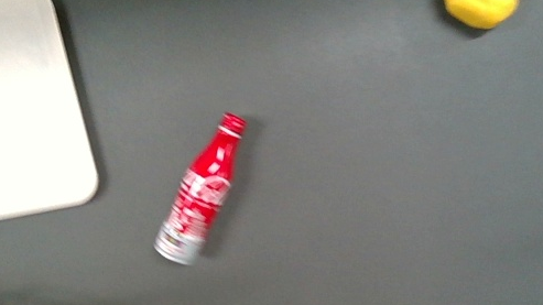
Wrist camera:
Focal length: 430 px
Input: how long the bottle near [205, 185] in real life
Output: 19 cm
